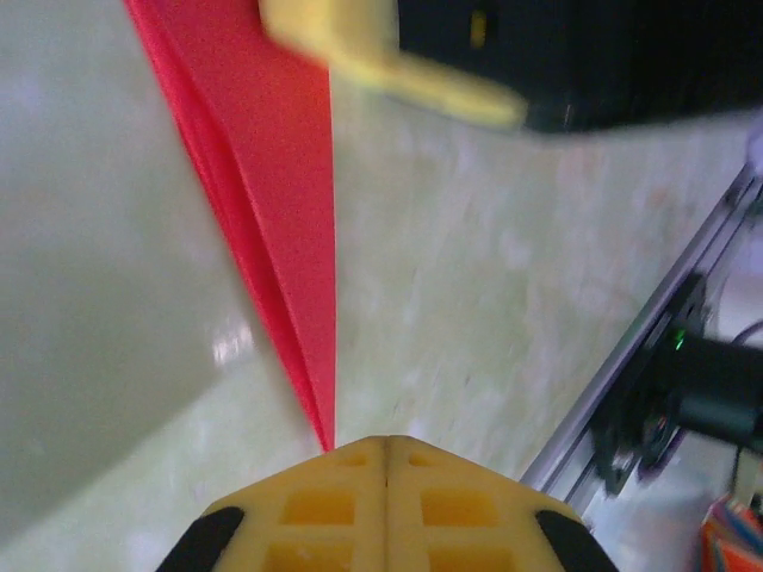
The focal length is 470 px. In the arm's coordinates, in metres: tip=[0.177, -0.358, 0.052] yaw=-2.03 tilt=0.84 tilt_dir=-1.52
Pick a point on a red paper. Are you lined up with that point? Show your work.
Red paper: pixel (250, 104)
Going straight down, the gripper lands at: (280, 381)
Gap right in the picture ~ -0.009 m
Gap up in the picture ~ 0.069 m
Picture right, in the arm's axes = (cos(yaw), sin(yaw)) = (cos(-2.03), sin(-2.03)) = (-0.443, -0.896)
Picture up, in the arm's axes = (-sin(yaw), cos(yaw)) = (0.896, -0.443)
Move = gap right * picture right + gap up * picture up = -0.009 * (-0.443, -0.896) + 0.069 * (0.896, -0.443) = (0.066, -0.023) m
New position = tip + move = (0.177, -0.358) + (0.066, -0.023) = (0.243, -0.381) m
Length of the move = sqrt(0.066**2 + (-0.023)**2) = 0.070 m
Lined up (within 0.02 m)? 0.070 >= 0.02, so no
